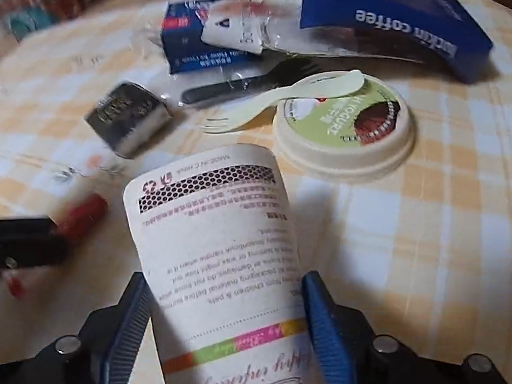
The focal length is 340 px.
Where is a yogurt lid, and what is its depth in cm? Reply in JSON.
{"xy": [344, 131], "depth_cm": 17.7}
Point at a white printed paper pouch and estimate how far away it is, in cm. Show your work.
Pixel: (214, 241)
Edges: (153, 324), (301, 290)
Span in the image = √((301 - 153)² + (324 - 290)²) = 152 px
Physical span ≈ 5.1 cm
Depth = focal length · physical span / span in the image = 340 · 5.1 / 152 = 11.4 cm
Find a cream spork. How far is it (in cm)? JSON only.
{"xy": [335, 86], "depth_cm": 19.9}
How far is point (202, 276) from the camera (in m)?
0.104
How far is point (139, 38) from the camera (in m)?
0.374
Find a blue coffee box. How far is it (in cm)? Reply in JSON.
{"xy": [390, 16], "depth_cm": 17.6}
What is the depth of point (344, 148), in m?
0.169
